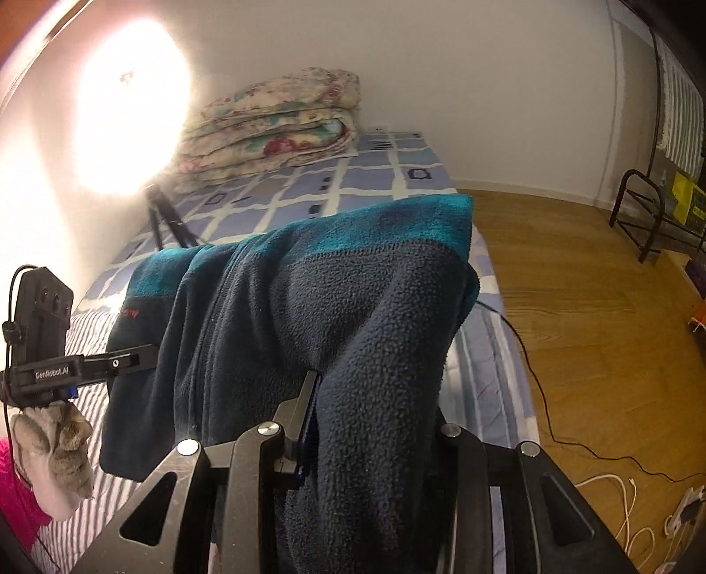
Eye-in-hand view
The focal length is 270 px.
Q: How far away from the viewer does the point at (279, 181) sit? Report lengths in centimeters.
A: Maybe 69.7 cm.
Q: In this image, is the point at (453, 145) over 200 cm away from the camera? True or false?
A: false
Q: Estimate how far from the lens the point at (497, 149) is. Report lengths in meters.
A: The camera is 1.053 m from the point at (497, 149).
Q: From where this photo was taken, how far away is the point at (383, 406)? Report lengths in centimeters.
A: 7.2 cm, roughly.
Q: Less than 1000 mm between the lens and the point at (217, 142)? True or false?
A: true
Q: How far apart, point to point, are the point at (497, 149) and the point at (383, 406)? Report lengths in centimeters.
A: 145.8 cm
